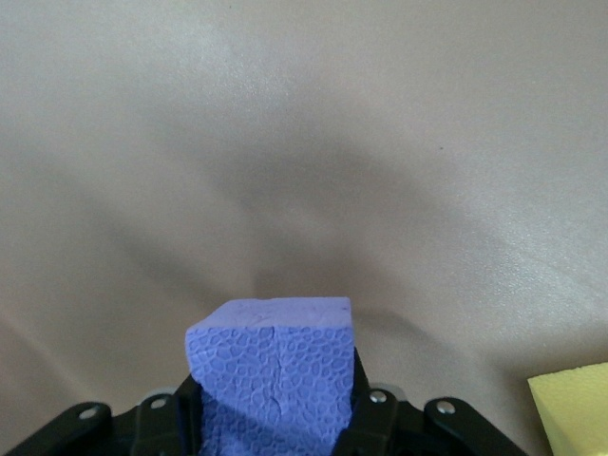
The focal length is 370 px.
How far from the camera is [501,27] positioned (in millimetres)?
181

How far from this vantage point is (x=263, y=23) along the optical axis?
0.701 ft

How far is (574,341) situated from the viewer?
0.182m

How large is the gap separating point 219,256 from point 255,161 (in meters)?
0.063

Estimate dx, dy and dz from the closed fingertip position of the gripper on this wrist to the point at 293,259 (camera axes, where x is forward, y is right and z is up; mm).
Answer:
(54, 3, 42)

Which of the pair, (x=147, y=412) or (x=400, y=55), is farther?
(x=400, y=55)

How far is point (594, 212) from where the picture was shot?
6.93 inches

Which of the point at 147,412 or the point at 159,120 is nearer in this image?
the point at 147,412

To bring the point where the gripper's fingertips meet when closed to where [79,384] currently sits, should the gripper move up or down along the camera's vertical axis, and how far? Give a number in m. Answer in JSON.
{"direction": "down", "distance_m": 0.054}

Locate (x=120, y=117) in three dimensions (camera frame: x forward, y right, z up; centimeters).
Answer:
(24.4, -12.4, 7.5)

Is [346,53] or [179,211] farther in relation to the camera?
[179,211]

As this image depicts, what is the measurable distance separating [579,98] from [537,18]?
44 mm

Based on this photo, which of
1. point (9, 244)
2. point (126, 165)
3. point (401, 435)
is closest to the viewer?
point (401, 435)

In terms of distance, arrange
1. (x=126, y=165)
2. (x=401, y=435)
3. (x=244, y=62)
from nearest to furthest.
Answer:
(x=401, y=435) → (x=244, y=62) → (x=126, y=165)

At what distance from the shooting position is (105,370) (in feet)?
0.855

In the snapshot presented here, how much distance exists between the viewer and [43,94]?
25.9 cm

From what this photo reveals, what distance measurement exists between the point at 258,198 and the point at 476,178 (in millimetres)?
121

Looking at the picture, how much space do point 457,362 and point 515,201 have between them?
0.090 metres

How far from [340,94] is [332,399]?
0.157m

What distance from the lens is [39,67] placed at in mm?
259

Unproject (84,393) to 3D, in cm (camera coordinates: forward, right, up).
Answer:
(26.7, -16.3, -12.1)

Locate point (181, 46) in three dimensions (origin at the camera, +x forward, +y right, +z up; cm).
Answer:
(22.9, -7.8, 11.5)

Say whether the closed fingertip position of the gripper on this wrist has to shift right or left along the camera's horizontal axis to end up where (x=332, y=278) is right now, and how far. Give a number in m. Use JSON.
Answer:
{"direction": "right", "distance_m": 0.026}

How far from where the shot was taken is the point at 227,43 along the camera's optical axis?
22.0 cm

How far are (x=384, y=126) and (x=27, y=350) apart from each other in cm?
30.6

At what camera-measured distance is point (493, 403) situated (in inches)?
7.63

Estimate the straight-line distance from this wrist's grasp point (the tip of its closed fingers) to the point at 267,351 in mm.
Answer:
51
